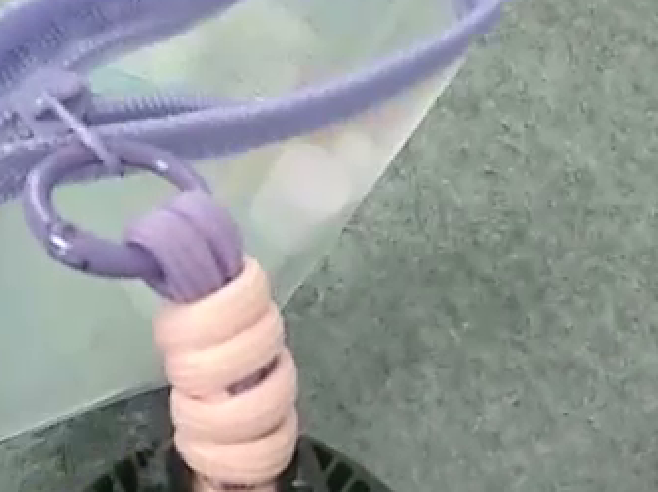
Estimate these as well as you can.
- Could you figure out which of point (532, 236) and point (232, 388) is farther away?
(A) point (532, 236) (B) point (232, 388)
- A
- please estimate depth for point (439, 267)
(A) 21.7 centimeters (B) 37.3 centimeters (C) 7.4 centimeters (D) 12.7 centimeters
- B
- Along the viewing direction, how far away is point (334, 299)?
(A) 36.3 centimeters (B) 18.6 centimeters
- A
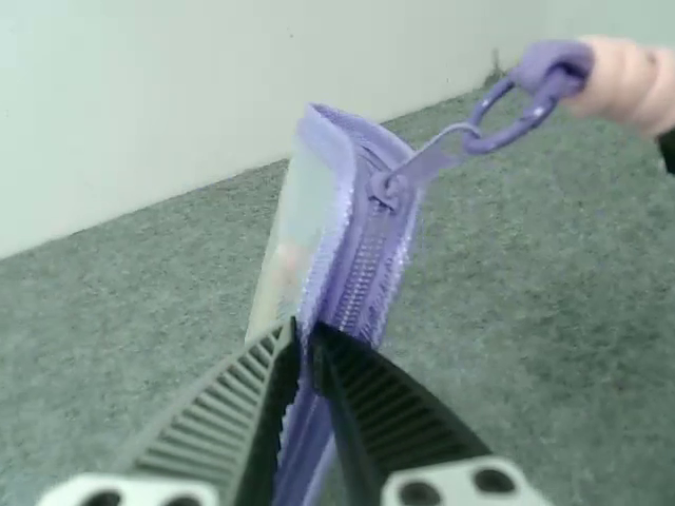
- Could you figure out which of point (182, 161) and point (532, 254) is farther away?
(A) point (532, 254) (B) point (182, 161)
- B
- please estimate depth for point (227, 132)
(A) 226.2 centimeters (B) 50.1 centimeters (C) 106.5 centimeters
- B
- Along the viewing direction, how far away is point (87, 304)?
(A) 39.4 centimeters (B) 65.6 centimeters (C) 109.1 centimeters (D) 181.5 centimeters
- A
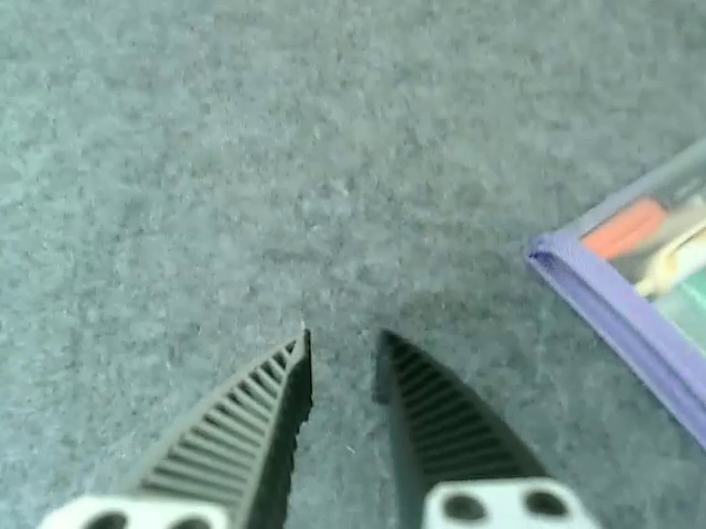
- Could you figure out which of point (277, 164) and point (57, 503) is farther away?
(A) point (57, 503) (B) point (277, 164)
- B
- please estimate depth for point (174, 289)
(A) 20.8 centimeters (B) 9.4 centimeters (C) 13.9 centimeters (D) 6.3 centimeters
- A
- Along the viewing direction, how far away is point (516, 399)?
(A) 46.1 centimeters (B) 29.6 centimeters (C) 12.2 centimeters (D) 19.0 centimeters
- D
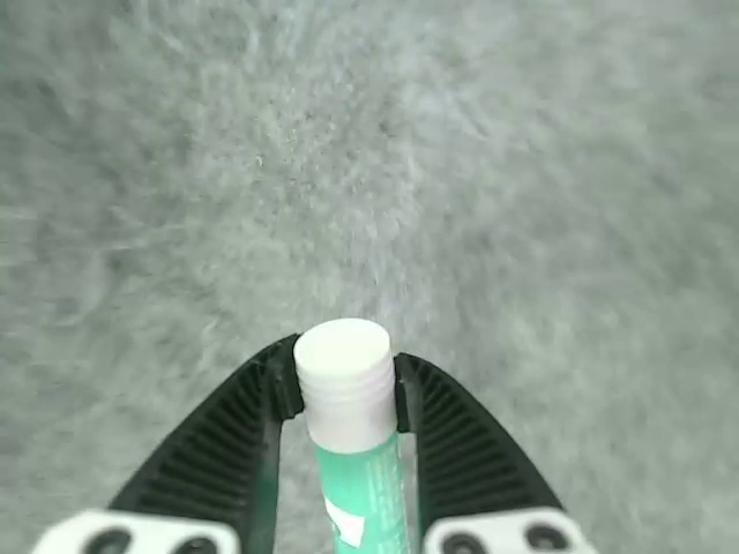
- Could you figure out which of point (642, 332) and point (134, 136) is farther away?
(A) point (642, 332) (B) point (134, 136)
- A
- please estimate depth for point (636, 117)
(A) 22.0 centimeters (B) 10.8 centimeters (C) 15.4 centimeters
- C
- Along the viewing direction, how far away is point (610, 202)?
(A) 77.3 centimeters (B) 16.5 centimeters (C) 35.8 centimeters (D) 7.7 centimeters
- B
